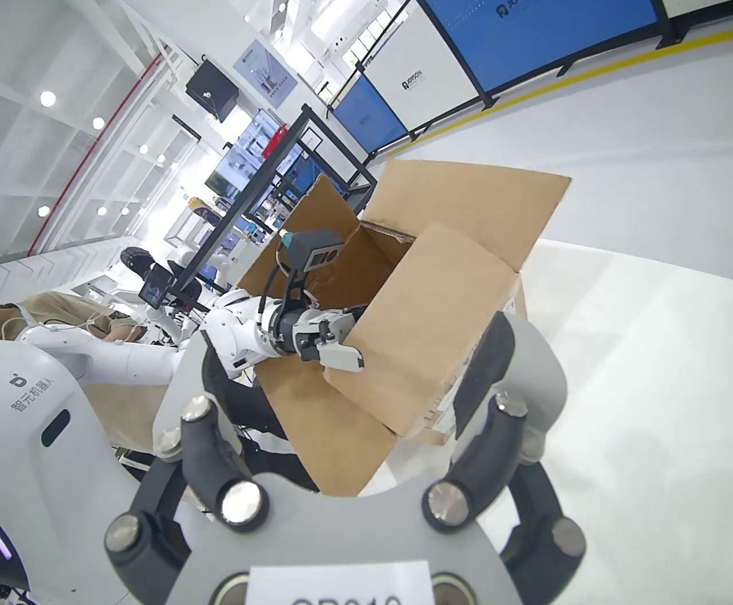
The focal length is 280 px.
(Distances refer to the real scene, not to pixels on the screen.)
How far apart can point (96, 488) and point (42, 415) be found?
0.137 m

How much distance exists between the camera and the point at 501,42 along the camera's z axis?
1.898 meters

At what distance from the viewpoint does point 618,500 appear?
25.1 cm

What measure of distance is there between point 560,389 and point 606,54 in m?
2.757

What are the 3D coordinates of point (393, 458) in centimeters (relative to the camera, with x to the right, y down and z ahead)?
(6.8, 26.3, 48.0)

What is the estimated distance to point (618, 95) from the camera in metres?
1.317

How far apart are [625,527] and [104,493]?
0.660m

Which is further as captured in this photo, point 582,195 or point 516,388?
point 582,195

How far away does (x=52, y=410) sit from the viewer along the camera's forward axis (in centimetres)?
37.1

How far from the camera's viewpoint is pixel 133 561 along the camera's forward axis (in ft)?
0.201

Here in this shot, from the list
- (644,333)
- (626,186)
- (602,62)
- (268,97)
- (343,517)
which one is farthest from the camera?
(268,97)

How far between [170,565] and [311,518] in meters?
0.036

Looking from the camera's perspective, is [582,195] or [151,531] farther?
[582,195]

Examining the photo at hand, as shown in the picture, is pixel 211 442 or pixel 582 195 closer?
pixel 211 442

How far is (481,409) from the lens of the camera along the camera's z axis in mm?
75

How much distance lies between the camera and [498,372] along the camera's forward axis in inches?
3.24

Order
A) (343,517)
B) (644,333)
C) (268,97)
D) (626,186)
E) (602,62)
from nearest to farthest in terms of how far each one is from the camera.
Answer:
(343,517)
(644,333)
(626,186)
(602,62)
(268,97)

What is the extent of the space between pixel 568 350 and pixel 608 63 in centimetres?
236.0

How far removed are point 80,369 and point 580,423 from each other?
81.2 cm

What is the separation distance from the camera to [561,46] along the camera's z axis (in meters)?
1.667

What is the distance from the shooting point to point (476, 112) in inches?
103.03

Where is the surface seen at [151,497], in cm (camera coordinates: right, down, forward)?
(-5.4, 5.1, 7.3)

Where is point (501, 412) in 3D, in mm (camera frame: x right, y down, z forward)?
(38, 27, 70)
